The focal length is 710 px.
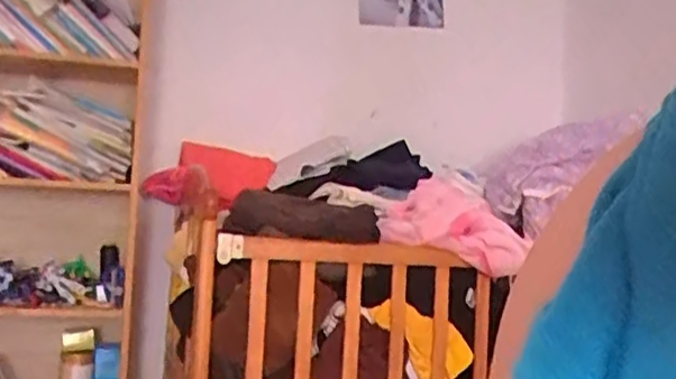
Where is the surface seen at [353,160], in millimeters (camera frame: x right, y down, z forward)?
(40, -75, 1878)

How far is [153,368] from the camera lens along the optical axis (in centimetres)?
183.0

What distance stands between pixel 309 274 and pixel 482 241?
34.1 centimetres

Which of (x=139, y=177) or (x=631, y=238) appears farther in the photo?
(x=139, y=177)

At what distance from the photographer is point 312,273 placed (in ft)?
4.259

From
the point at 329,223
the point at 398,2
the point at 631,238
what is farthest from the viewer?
the point at 398,2

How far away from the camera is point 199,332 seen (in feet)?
4.311

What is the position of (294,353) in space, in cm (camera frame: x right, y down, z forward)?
(-7.8, 29.6, 128.1)

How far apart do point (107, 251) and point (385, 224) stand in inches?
27.47

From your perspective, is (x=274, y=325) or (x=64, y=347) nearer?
(x=274, y=325)

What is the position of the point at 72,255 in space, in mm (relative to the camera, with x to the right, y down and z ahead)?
(-775, 192, 2079)

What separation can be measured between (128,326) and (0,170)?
0.453 m

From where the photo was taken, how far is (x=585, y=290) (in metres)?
0.215

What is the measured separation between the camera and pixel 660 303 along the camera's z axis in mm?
203

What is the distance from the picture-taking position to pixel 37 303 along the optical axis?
155.1 centimetres

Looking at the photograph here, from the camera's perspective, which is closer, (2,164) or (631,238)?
(631,238)

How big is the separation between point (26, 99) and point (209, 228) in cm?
64.0

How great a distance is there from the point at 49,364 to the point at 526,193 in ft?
3.930

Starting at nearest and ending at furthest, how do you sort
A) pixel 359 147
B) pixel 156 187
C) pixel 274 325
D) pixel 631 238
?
pixel 631 238 < pixel 274 325 < pixel 156 187 < pixel 359 147

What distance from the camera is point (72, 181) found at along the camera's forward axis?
5.322ft

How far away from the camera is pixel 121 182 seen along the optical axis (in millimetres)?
1680

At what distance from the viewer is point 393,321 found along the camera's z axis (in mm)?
1354

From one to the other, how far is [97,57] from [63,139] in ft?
0.839
